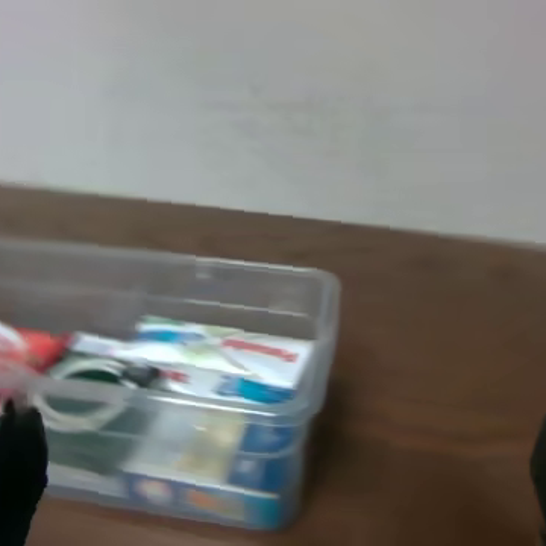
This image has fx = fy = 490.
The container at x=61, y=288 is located 12.9 in from the end effector's fingertips.
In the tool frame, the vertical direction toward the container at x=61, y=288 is down.
